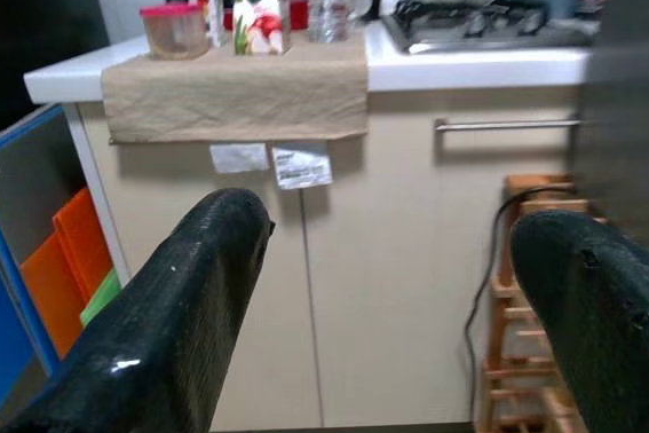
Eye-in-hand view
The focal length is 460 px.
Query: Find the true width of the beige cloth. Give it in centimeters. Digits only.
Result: 11.0
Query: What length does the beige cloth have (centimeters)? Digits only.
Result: 31.6
